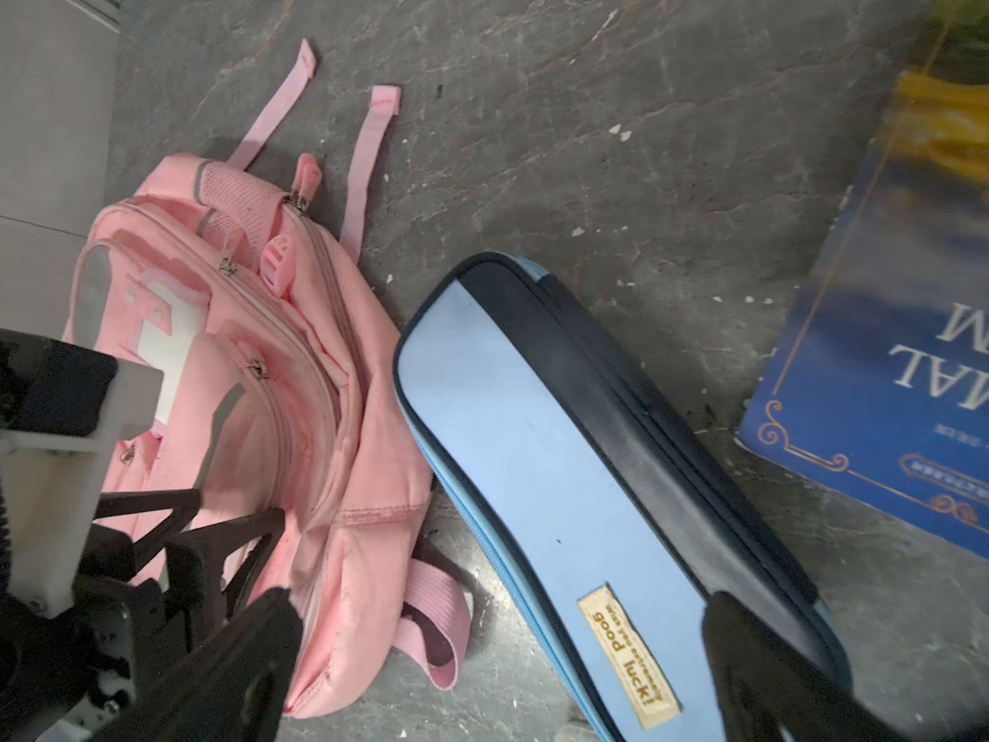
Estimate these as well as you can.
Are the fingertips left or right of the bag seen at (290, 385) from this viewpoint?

right

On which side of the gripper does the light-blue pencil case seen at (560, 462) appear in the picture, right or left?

right

